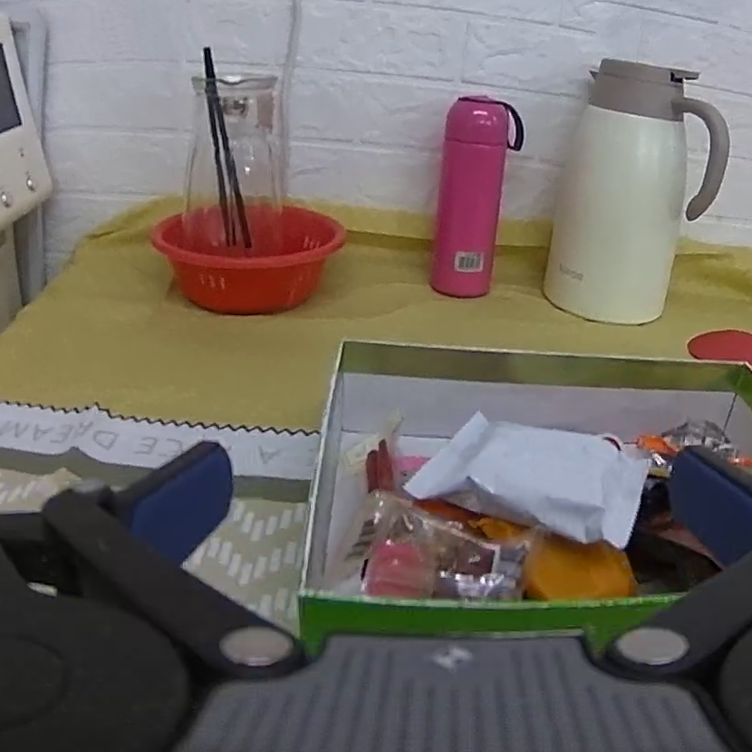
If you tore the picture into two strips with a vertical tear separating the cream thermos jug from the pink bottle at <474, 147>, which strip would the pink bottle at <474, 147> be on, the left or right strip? Left.
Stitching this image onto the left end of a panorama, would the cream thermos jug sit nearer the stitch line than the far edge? Yes.
